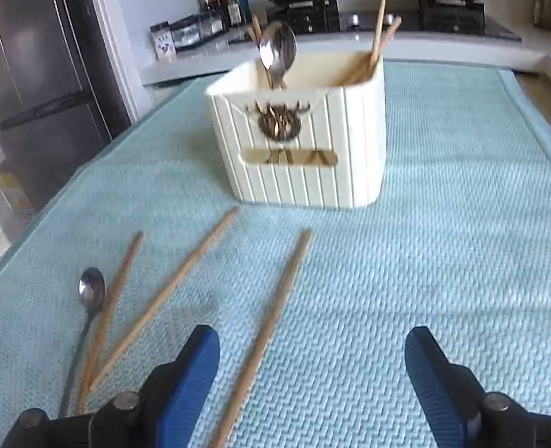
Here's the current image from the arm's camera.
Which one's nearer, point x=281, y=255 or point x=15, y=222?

Point x=281, y=255.

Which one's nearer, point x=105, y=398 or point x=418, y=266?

Point x=105, y=398.

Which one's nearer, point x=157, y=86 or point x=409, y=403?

Point x=409, y=403.

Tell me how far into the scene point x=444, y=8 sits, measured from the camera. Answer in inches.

Approximately 29.2 inches.

